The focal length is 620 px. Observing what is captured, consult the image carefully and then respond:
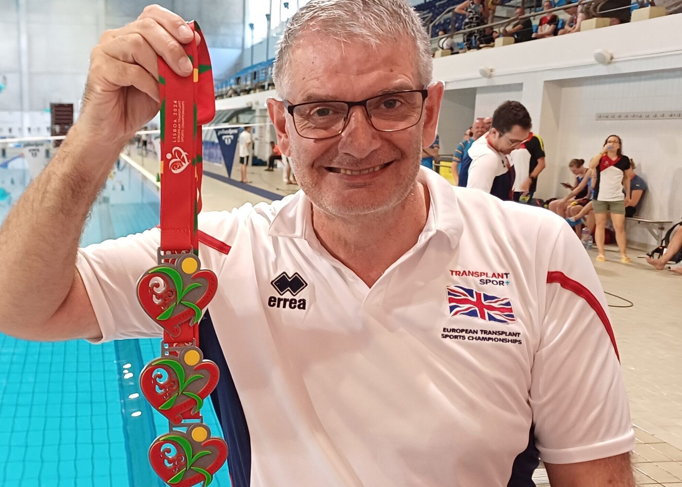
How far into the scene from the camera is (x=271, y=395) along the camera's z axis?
1188 millimetres

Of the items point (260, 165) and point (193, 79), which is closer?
point (193, 79)

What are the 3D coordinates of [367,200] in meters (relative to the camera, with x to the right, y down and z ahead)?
(0.05, -0.08, 1.16)

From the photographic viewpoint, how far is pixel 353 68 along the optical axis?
110 centimetres

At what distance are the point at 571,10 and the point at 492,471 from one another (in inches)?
417

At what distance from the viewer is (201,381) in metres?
1.00

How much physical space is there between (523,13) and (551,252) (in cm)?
1116

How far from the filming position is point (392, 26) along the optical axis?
113cm

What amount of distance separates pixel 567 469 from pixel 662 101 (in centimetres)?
853

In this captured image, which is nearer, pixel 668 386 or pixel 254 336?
pixel 254 336

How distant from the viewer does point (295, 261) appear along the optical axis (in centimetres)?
125

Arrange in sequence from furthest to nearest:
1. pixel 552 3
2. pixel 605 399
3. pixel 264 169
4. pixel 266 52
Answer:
1. pixel 266 52
2. pixel 264 169
3. pixel 552 3
4. pixel 605 399

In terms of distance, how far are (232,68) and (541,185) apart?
2725 centimetres

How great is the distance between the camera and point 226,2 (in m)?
34.0

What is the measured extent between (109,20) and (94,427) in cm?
3200

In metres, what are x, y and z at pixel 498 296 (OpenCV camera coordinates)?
(0.30, 0.10, 1.17)

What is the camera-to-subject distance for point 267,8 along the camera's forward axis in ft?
108

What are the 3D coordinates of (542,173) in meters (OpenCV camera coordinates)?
(3.35, -1.17, 10.35)

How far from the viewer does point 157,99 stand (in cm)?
98

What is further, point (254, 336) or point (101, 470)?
point (101, 470)

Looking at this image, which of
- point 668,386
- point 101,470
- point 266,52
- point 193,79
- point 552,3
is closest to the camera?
point 193,79

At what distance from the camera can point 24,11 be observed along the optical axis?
98.1 feet

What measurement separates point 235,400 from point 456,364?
1.44 ft
